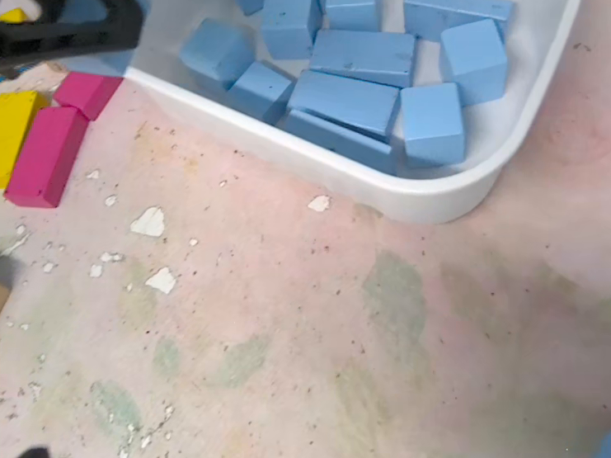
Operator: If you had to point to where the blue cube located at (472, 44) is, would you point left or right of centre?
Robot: right
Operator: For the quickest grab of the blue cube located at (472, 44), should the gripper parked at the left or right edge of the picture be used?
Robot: right
